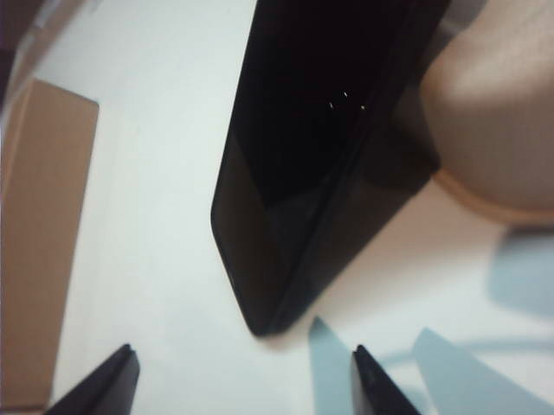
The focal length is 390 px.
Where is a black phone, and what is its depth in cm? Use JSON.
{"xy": [330, 65], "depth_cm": 11.7}
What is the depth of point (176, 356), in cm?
22.9
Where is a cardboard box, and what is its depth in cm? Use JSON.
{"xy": [47, 147], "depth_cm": 38.2}
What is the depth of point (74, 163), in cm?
39.7
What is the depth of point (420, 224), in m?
0.145
